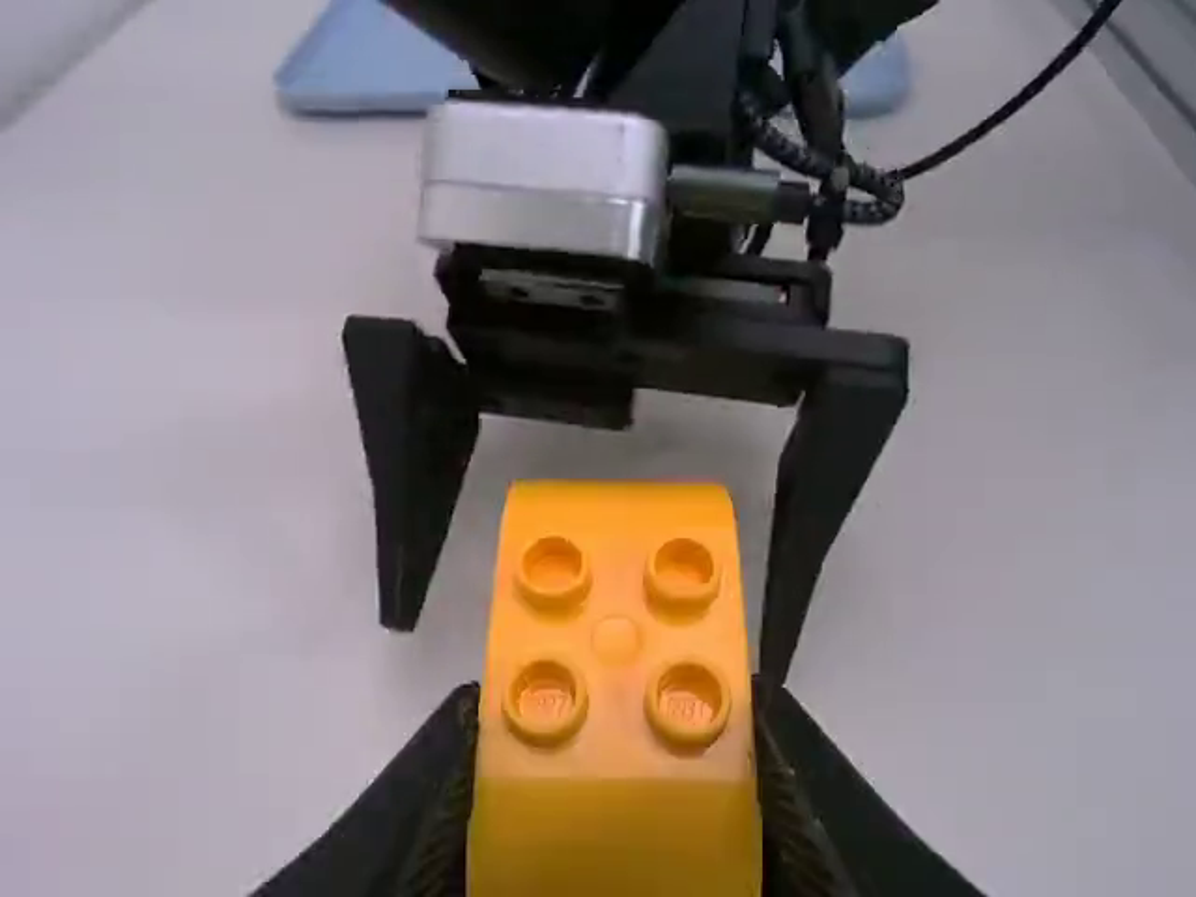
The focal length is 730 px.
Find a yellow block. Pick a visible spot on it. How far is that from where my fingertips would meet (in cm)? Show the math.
Where the fingertips would meet: at (617, 720), depth ≈ 9.5 cm
Yellow block: at (617, 770), depth ≈ 8.2 cm
Forward = object depth - fingertip depth = 8.2 - 9.5 = -1.3 cm
Right of the fingertips ≈ 0.0 cm
Down from the fingertips ≈ 0.1 cm
Total distance = √(forward² + right² + down²) = √((-1.3)² + 0.0² + 0.1²) = 1.3 cm
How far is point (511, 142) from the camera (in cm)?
11.8
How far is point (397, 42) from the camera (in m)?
0.486
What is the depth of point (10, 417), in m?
0.290
